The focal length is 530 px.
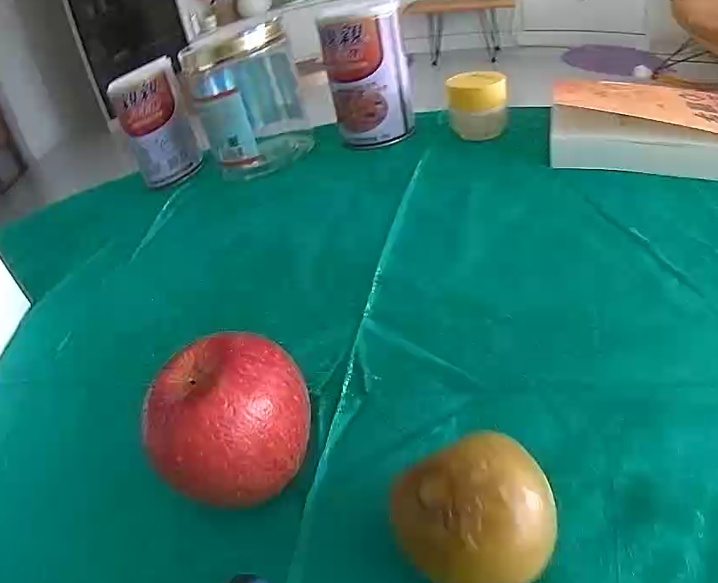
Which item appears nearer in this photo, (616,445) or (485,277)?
(616,445)

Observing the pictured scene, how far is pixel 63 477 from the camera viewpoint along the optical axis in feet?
0.810

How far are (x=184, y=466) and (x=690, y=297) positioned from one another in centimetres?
24.0

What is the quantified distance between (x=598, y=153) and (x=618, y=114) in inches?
1.91

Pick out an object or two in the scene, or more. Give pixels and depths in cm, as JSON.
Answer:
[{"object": "small yellow-lidded jar", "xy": [477, 105], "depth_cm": 38.5}, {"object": "flat box", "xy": [683, 135], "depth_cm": 31.1}, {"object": "yellow-green pear", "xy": [474, 513], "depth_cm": 13.3}, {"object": "red apple", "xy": [226, 417], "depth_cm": 17.2}]

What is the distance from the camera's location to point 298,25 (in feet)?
8.402

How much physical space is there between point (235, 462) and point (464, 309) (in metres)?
0.134

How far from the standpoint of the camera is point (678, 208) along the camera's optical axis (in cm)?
28.7

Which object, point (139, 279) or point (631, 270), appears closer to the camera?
point (631, 270)

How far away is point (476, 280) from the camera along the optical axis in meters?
0.270

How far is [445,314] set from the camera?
256 mm

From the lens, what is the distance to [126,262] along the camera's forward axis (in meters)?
0.399

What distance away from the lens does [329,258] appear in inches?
12.49

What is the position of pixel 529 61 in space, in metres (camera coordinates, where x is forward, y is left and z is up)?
(2.143, -0.677, 1.071)

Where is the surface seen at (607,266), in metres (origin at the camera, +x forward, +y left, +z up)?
(0.257, -0.128, 0.018)

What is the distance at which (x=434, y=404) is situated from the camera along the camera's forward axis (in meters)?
0.216

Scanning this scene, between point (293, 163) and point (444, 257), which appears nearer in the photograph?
point (444, 257)

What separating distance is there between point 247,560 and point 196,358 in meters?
0.079
